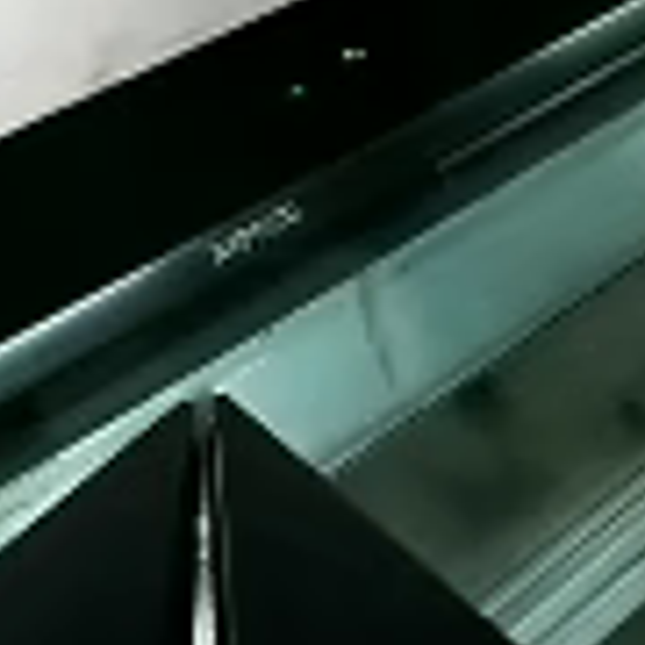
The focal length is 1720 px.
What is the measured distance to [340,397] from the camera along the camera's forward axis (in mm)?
425

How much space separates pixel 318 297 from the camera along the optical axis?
421mm

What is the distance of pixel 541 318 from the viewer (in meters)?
0.467

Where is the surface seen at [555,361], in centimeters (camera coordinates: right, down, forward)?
(6.3, 1.0, 47.2)

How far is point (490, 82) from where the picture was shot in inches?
18.92

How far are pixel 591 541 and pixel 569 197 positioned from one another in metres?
0.092

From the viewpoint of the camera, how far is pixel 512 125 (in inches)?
18.98

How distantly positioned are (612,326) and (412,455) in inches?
3.18

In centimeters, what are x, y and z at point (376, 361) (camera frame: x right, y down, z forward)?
(1.3, 1.0, 43.2)

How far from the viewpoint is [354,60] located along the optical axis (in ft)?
1.481

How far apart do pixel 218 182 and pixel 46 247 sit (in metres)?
0.051

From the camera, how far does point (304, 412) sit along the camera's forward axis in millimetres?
418

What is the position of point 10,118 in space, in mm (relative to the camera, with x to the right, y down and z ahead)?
(-71, -46, 387)

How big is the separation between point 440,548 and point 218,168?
0.114 m

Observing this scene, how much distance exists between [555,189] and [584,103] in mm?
36

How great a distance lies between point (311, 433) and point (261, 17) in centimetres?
10.6

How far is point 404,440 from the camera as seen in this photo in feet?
1.440

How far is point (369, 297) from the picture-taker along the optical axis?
1.411 feet
